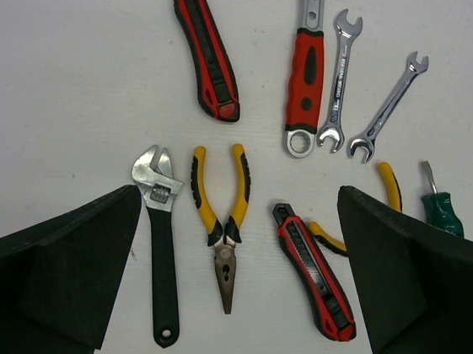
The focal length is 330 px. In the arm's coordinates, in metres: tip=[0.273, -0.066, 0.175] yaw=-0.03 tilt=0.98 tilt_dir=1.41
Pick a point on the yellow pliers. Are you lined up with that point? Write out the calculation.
Yellow pliers: pixel (224, 254)
Where the gripper would land if it went straight down: (211, 186)
Offset right in the picture ≈ 0.012 m
Offset up in the picture ≈ -0.065 m
Picture right, in the arm's axes = (cos(yaw), sin(yaw)) = (cos(-0.03), sin(-0.03)) = (1.000, -0.030)
Picture up, in the arm's axes = (-sin(yaw), cos(yaw)) = (0.030, 1.000)
Move = offset right × picture right + offset up × picture up = 0.012 × (1.000, -0.030) + (-0.065) × (0.030, 1.000) = (0.010, -0.065) m
Target = tip + move = (0.273, -0.066) + (0.010, -0.065) = (0.283, -0.131) m
Length of the move = √(0.010² + (-0.065)²) = 0.066 m
Lined up (within 0.02 m)? 0.066 ≥ 0.02, so no
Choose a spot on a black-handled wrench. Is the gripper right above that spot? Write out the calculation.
Black-handled wrench: pixel (158, 244)
Where the gripper would land if it went straight down: (211, 186)
Offset right in the picture ≈ -0.050 m
Offset up in the picture ≈ -0.054 m
Picture right, in the arm's axes = (cos(yaw), sin(yaw)) = (cos(-0.03), sin(-0.03)) = (1.000, -0.030)
Picture up, in the arm's axes = (-sin(yaw), cos(yaw)) = (0.030, 1.000)
Move = offset right × picture right + offset up × picture up = -0.050 × (1.000, -0.030) + (-0.054) × (0.030, 1.000) = (-0.052, -0.052) m
Target = tip + move = (0.273, -0.066) + (-0.052, -0.052) = (0.221, -0.118) m
Length of the move = √((-0.052)² + (-0.052)²) = 0.074 m
Lined up (within 0.02 m)? 0.074 ≥ 0.02, so no
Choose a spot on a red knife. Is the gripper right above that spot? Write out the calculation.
Red knife: pixel (312, 274)
Where the gripper would land if it went straight down: (211, 186)
Offset right in the picture ≈ 0.099 m
Offset up in the picture ≈ -0.087 m
Picture right, in the arm's axes = (cos(yaw), sin(yaw)) = (cos(-0.03), sin(-0.03)) = (1.000, -0.030)
Picture up, in the arm's axes = (-sin(yaw), cos(yaw)) = (0.030, 1.000)
Move = offset right × picture right + offset up × picture up = 0.099 × (1.000, -0.030) + (-0.087) × (0.030, 1.000) = (0.096, -0.090) m
Target = tip + move = (0.273, -0.066) + (0.096, -0.090) = (0.369, -0.156) m
Length of the move = √(0.096² + (-0.090)²) = 0.132 m
Lined up (within 0.02 m)? 0.132 ≥ 0.02, so no
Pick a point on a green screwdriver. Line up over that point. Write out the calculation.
Green screwdriver: pixel (438, 206)
Where the gripper would land if it went straight down: (211, 186)
Offset right in the picture ≈ 0.239 m
Offset up in the picture ≈ -0.024 m
Picture right, in the arm's axes = (cos(yaw), sin(yaw)) = (cos(-0.03), sin(-0.03)) = (1.000, -0.030)
Picture up, in the arm's axes = (-sin(yaw), cos(yaw)) = (0.030, 1.000)
Move = offset right × picture right + offset up × picture up = 0.239 × (1.000, -0.030) + (-0.024) × (0.030, 1.000) = (0.238, -0.031) m
Target = tip + move = (0.273, -0.066) + (0.238, -0.031) = (0.511, -0.097) m
Length of the move = √(0.238² + (-0.031)²) = 0.240 m
Lined up before moving (within 0.02 m)? 0.240 ≥ 0.02, so no
